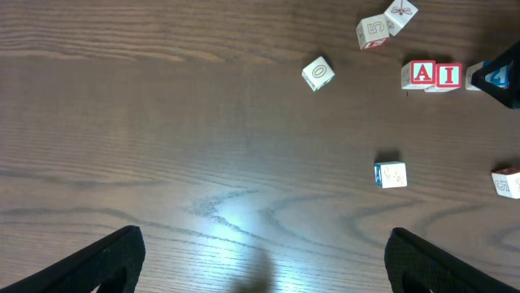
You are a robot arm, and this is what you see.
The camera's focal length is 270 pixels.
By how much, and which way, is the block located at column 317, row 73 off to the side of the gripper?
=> 71 millimeters to the right
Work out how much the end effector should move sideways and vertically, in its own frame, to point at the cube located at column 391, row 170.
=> 164 millimeters to the right, 101 millimeters down
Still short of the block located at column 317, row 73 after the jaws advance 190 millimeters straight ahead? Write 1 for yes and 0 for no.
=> 1
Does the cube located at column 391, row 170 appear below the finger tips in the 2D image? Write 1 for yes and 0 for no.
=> 0
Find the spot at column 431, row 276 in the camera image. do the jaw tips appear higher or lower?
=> higher
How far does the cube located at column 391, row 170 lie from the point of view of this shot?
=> 333 millimeters
